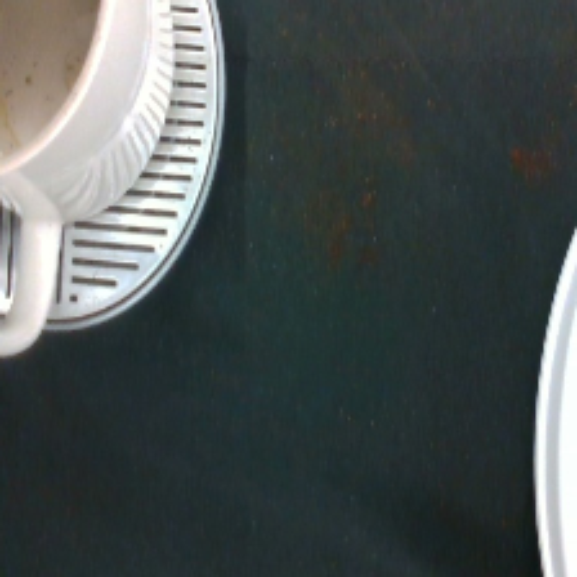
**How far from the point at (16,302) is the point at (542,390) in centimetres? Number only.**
23.6

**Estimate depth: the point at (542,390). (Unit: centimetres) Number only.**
30.4

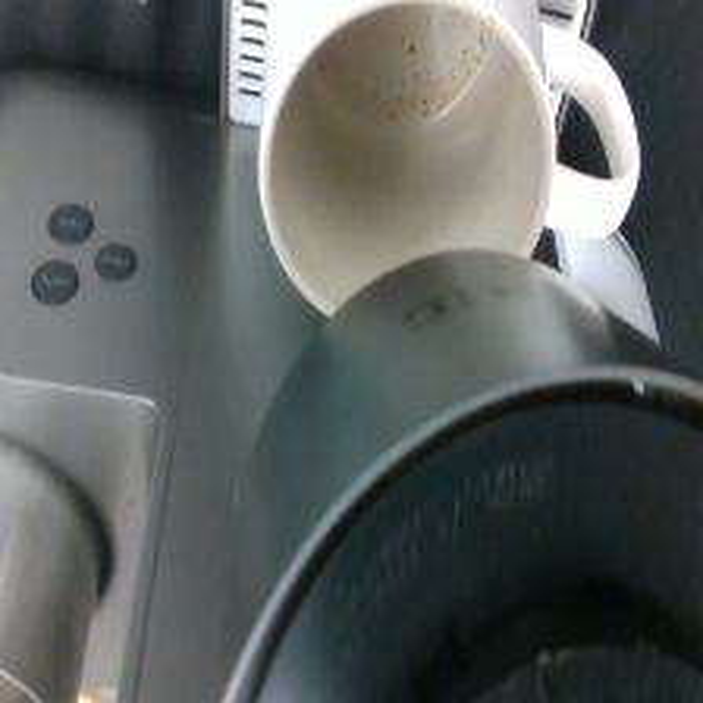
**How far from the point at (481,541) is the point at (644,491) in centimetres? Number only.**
2.3

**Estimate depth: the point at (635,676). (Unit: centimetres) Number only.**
10.0

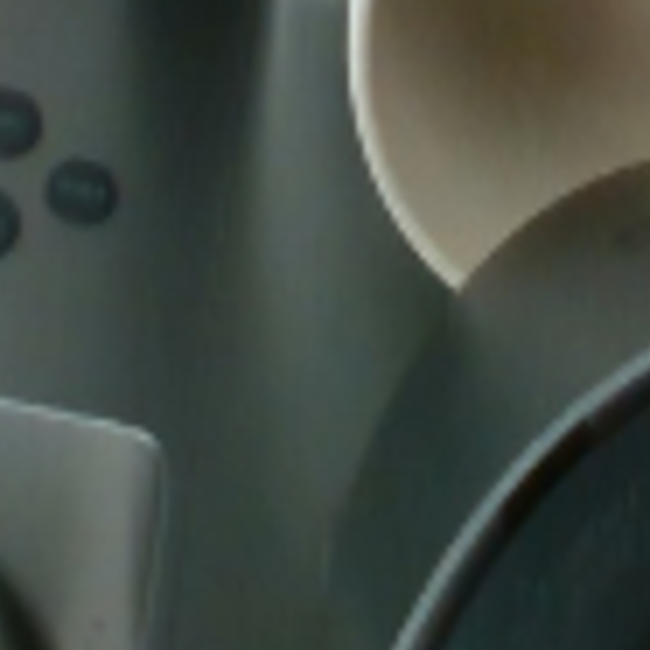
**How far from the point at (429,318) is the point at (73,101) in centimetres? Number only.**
8.7

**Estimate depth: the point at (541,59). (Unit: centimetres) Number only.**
37.8

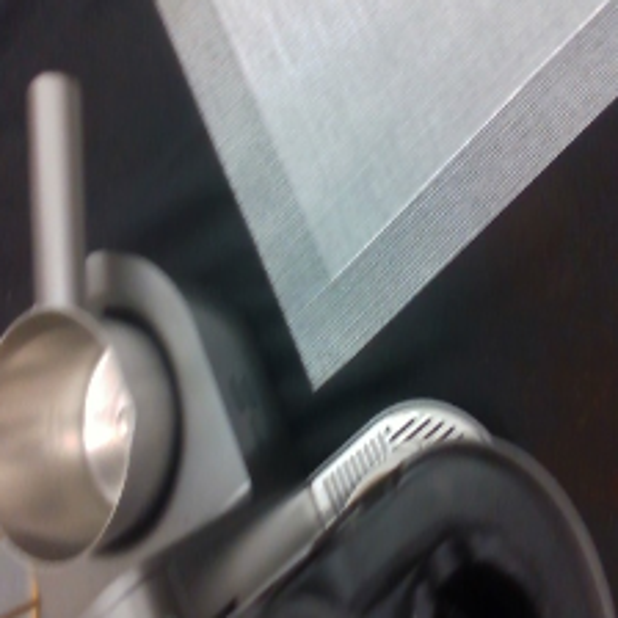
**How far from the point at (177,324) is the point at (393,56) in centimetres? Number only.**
22.6

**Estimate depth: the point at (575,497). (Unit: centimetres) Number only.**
47.4

